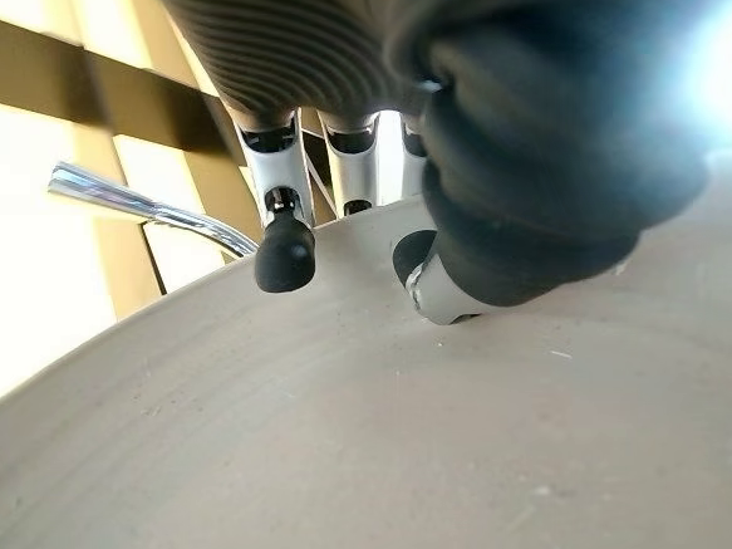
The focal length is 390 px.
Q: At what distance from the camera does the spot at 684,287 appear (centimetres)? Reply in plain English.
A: The camera is separated from the spot at 684,287 by 12.0 centimetres.
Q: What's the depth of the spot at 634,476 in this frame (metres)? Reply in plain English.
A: The spot at 634,476 lies at roughly 0.098 metres from the camera.
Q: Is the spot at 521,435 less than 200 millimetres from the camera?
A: Yes
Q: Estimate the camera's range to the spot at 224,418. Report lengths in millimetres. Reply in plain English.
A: From where the picture was taken, the spot at 224,418 is about 126 millimetres away.
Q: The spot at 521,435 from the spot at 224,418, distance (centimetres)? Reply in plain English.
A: The Euclidean distance from the spot at 521,435 to the spot at 224,418 measures 9.2 centimetres.
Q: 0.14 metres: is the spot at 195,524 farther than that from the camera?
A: No
